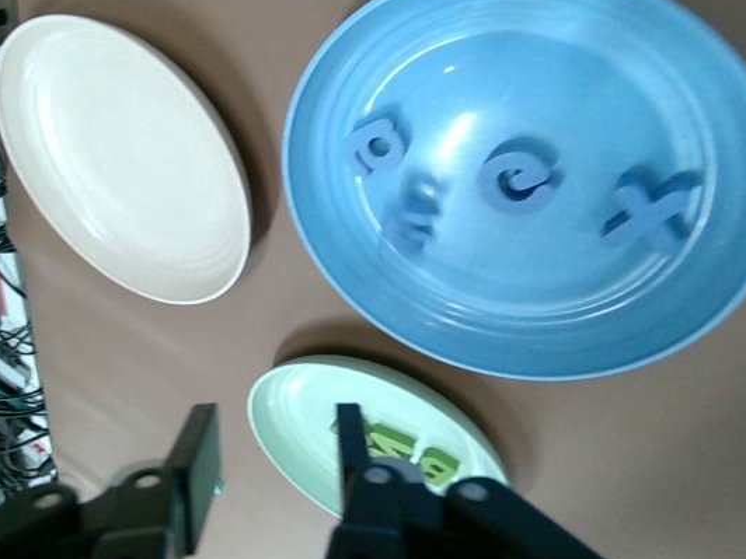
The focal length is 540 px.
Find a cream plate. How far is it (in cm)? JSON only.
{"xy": [122, 154], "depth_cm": 34.0}
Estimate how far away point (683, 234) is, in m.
0.203
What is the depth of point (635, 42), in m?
0.172
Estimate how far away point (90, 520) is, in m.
0.109
